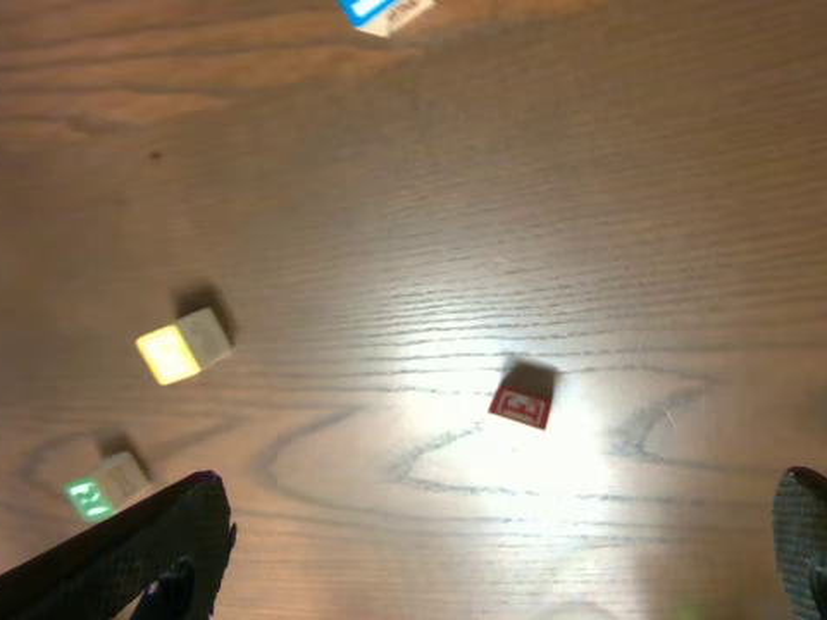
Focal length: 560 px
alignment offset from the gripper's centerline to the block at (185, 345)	16.9 cm left and 7.4 cm down.
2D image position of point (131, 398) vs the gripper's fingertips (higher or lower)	Higher.
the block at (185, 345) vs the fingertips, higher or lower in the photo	Higher.
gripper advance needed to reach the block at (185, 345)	19.5 cm.
